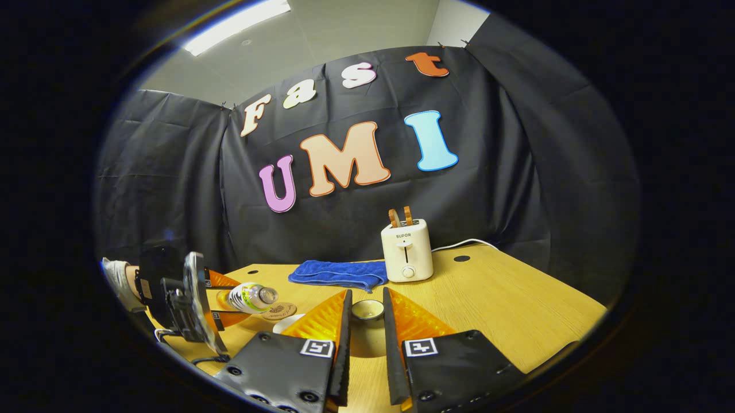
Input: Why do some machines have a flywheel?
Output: A flywheel stores rotational energy and helps keep the machine's speed steady.
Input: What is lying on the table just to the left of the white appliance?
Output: A folded blue cloth
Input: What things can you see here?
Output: Toaster, blue cloth, bottle, small bowl, grippers, table, colourful letters, black curtain
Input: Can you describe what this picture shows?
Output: A fisheye view of a wooden table with kitchen items on it, robot grippers reaching in, and colourful letters on a black curtain behind.
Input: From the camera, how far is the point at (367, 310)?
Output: Depth: 12.1 cm.
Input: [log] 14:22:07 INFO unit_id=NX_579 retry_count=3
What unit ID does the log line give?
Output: NX_579
